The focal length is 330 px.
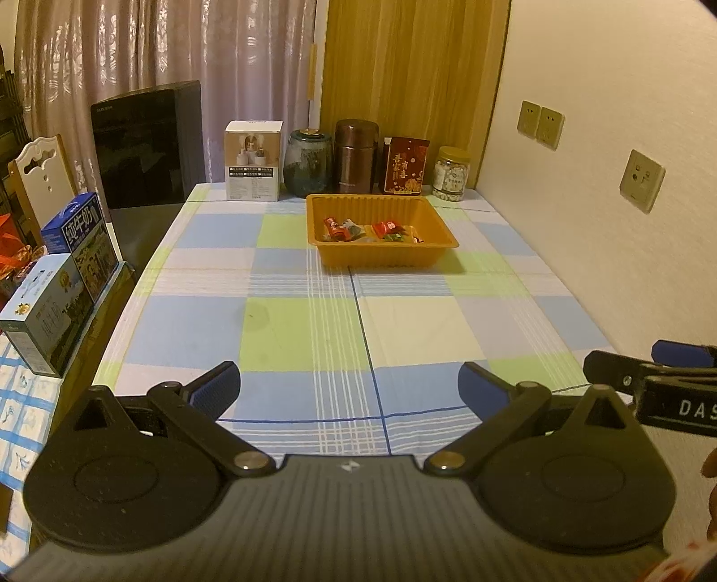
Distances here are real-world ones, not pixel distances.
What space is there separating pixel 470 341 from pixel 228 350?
0.354 metres

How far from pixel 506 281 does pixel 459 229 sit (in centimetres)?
20.2

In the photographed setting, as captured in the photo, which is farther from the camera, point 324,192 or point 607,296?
point 324,192

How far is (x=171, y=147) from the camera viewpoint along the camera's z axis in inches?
32.84

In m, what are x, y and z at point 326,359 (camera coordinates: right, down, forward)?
(-0.031, 0.102, 0.440)

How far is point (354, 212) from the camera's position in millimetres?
724

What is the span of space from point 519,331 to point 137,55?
6.274 ft

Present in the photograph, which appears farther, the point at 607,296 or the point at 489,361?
the point at 607,296

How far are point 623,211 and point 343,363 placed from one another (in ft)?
1.844

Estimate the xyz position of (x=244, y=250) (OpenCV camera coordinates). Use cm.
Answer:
(-20.3, -6.2, 62.1)

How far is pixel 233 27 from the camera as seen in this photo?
119.6 centimetres

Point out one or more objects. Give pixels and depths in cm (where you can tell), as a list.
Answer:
- white box (252, 161): 72.7 cm
- dark glass jar (309, 164)
- brown flask (356, 156): 78.9 cm
- cartons (49, 309)
- snacks (351, 230): 67.9 cm
- checked tablecloth (313, 331): 47.8 cm

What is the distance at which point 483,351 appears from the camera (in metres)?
0.468

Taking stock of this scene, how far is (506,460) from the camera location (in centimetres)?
5.6

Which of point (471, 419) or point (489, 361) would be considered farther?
point (489, 361)

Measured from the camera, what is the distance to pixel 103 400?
0.070 metres

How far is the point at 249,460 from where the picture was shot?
0.060m

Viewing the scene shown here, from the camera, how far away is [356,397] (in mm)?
396
